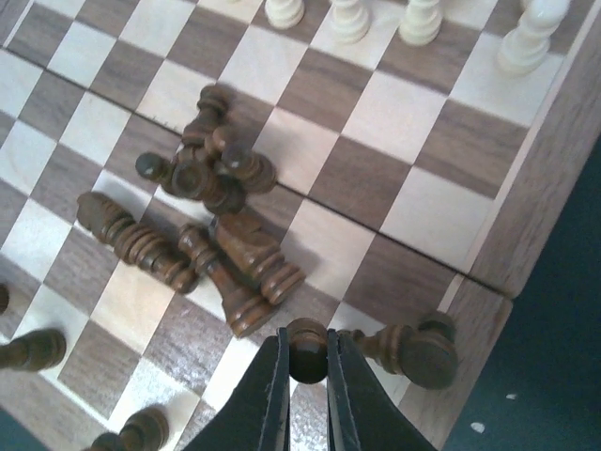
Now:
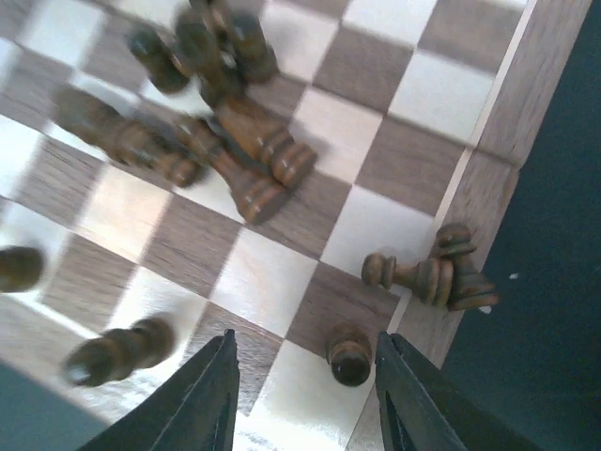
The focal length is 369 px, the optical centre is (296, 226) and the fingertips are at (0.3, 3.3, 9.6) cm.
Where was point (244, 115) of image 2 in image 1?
[237, 237]
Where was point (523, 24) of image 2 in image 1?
[527, 146]
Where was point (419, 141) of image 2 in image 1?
[410, 263]
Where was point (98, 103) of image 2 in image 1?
[113, 210]
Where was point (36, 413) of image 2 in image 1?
out of view
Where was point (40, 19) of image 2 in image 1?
[78, 120]
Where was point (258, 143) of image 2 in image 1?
[248, 264]
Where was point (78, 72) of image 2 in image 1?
[103, 171]
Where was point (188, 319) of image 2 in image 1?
[181, 414]
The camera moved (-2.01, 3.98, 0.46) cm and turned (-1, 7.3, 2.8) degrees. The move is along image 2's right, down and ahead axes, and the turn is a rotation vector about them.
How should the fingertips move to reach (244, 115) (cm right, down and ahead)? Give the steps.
In image 1: (237, 237)
Lens distortion: small
Corrected for the turn = (237, 237) rotated by (1, -7.3, -2.8) degrees = (188, 235)
Shift in y = 235 - 115 = 120 px
Pixels from centre = 235 - 226 = 9 px
Depth = (focal length * move down - pixels from centre * move ahead) / shift = (369 * 3.98 - 9 * 0.46) / 120 = (1468.62 - 4.14) / 120 = 1464.48 / 120 = 12.2 cm
Right of the camera = (x - centre x) * depth / focal length = (244 - 296) * 12.2 / 369 = -1.7 cm
Down from the camera = (y - centre y) * depth / focal length = (115 - 226) * 12.2 / 369 = -3.7 cm
From the fingertips = (right, down, depth) - fingertips = (-1.7, -3.7, 12.2) - (0.3, 3.3, 9.6) = (-2.0, -7.0, 2.6) cm
Would closing now pinch that exact spot? no
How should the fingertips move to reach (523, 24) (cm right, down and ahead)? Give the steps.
In image 1: (527, 146)
Lens distortion: small
Corrected for the turn = (527, 146) rotated by (1, -7.3, -2.8) degrees = (463, 135)
Shift in y = 135 - 24 = 111 px
Pixels from centre = 135 - 226 = -91 px
Depth = (focal length * move down - pixels from centre * move ahead) / shift = (369 * 3.98 - (-91) * 0.46) / 111 = (1468.62 - (-41.86)) / 111 = 1510.48 / 111 = 13.6 cm
Right of the camera = (x - centre x) * depth / focal length = (523 - 296) * 13.6 / 369 = 8.4 cm
Down from the camera = (y - centre y) * depth / focal length = (24 - 226) * 13.6 / 369 = -7.4 cm
From the fingertips = (right, down, depth) - fingertips = (8.4, -7.4, 13.6) - (0.3, 3.3, 9.6) = (8.1, -10.7, 4.0) cm
Would closing now pinch that exact spot? no
